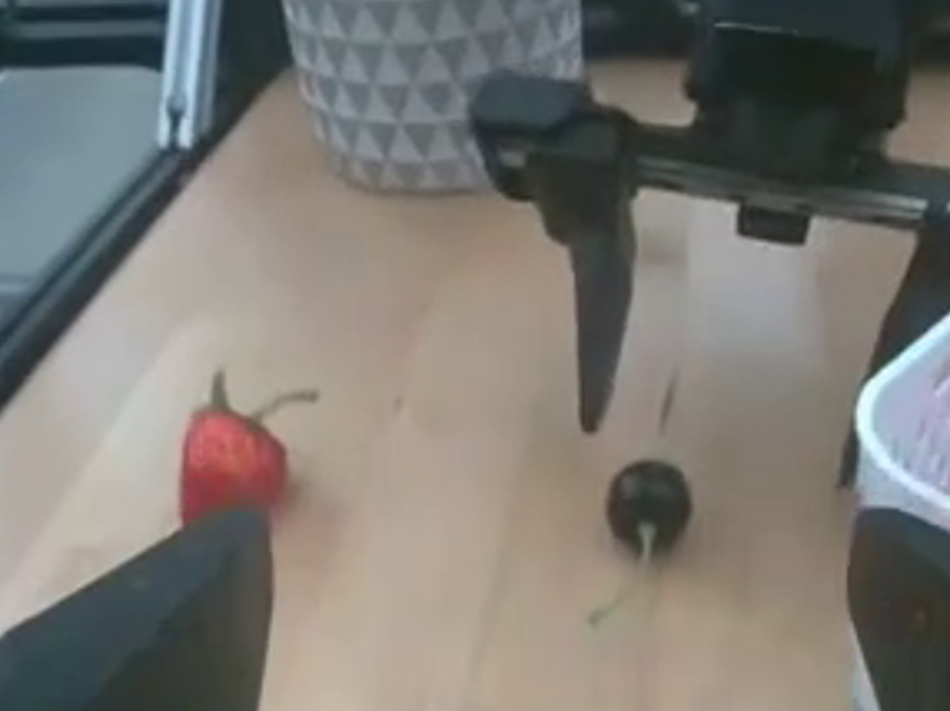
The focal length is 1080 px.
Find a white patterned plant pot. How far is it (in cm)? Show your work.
Pixel: (420, 8)
Edge pixels: (291, 41), (579, 18)
Span in pixels = √((579 − 291)² + (41 − 18)²) = 289 px
True span ≈ 12.5 cm
Distance from the camera = focal length × true span ÷ span in pixels = 1080 × 12.5 ÷ 289 = 46.7 cm
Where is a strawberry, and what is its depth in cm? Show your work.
Pixel: (234, 460)
Edge pixels: (189, 436), (286, 469)
Span in pixels = √((286 − 189)² + (469 − 436)²) = 102 px
True span ≈ 3.0 cm
Distance from the camera = focal length × true span ÷ span in pixels = 1080 × 3.0 ÷ 102 = 31.8 cm
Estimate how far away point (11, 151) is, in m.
2.826
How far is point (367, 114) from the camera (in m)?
0.462
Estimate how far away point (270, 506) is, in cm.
32.3
